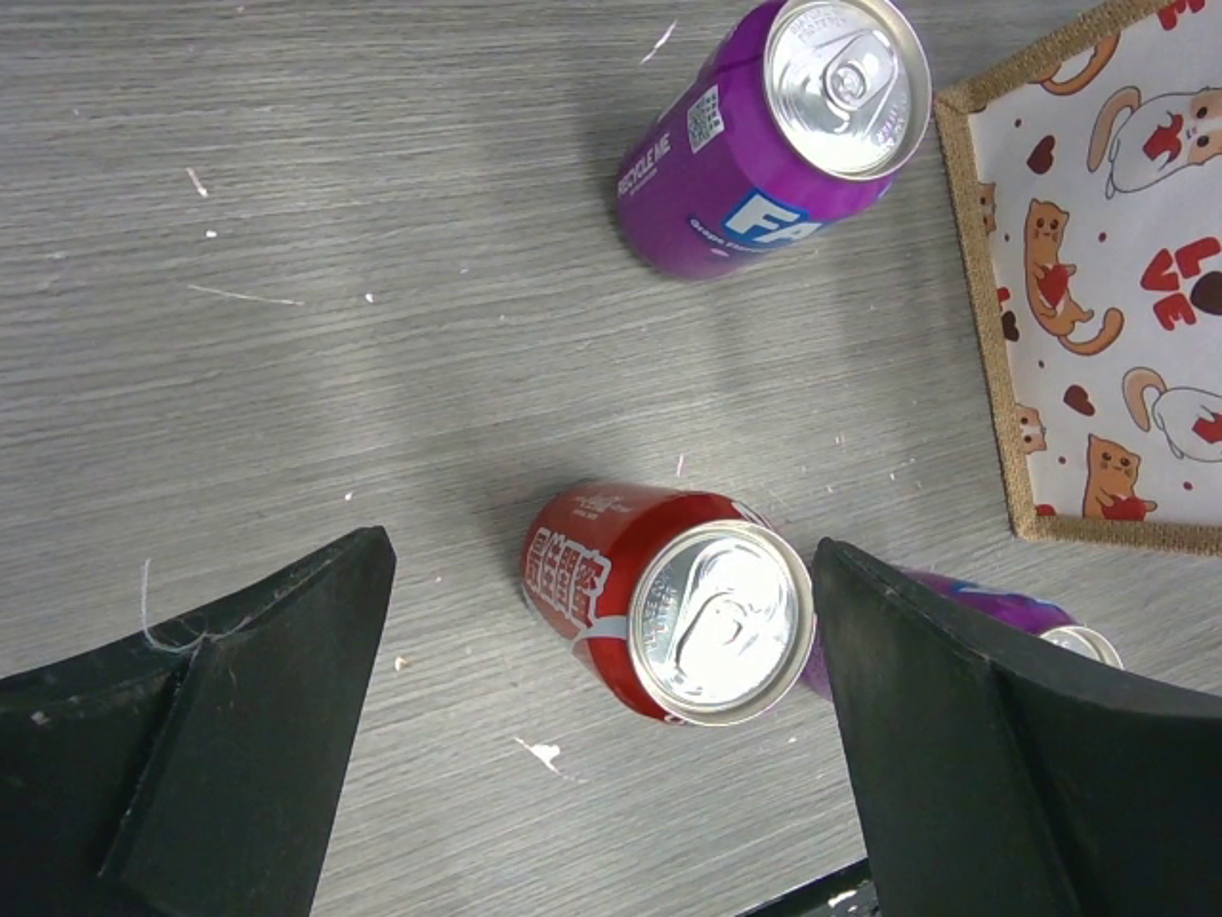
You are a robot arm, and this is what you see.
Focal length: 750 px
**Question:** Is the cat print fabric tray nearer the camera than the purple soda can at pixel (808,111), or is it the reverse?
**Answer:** purple soda can

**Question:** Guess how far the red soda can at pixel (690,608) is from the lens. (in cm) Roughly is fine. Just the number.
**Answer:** 19

